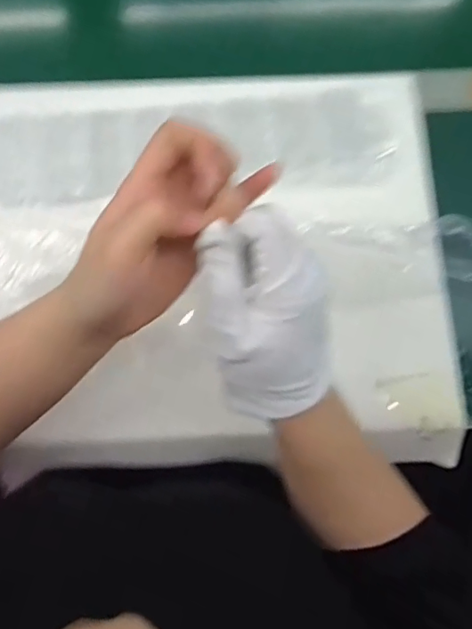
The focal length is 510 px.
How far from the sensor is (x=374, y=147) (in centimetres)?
48.7

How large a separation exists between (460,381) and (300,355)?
255 millimetres

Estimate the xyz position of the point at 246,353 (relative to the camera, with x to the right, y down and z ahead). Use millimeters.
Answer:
(4, 18, 281)

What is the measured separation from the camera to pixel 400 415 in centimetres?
49.5

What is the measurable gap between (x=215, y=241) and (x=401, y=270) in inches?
10.90

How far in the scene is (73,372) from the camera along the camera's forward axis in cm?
32.5

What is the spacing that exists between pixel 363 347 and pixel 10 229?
33.9 centimetres

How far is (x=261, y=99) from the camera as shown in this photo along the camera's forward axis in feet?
1.56

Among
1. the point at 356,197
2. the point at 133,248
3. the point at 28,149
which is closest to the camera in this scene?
the point at 133,248

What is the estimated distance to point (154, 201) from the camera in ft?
0.80

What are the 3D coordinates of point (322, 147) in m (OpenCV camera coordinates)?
(0.082, -0.162, 0.479)

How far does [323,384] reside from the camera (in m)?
0.33

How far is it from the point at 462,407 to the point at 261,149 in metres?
0.29

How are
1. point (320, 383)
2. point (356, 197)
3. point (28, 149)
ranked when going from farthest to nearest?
point (356, 197)
point (28, 149)
point (320, 383)

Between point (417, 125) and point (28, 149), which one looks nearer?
point (28, 149)

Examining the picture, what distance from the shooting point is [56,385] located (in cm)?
32.8

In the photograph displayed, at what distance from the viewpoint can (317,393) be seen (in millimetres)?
326

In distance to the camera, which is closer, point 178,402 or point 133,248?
point 133,248

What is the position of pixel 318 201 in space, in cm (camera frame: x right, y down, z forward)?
(7.7, -11.1, 48.8)

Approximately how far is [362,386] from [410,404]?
4.8 centimetres

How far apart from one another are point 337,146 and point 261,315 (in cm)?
27.5

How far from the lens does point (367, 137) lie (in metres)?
0.48
